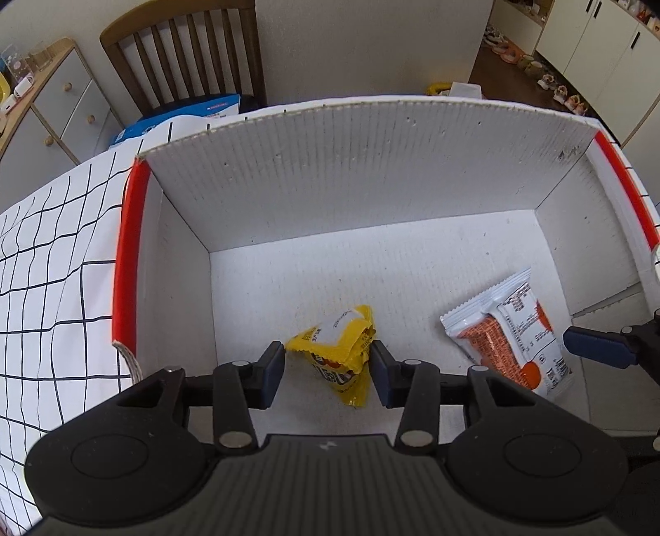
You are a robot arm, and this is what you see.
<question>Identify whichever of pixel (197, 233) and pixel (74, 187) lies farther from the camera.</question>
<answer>pixel (74, 187)</answer>
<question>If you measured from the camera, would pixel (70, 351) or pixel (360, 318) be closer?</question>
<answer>pixel (360, 318)</answer>
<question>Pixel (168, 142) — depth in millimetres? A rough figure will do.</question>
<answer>115</answer>
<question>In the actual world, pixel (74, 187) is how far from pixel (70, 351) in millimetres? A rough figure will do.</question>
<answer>181</answer>
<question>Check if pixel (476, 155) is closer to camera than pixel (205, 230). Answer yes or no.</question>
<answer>Yes.</answer>
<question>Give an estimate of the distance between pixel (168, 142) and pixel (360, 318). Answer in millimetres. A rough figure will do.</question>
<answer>125</answer>
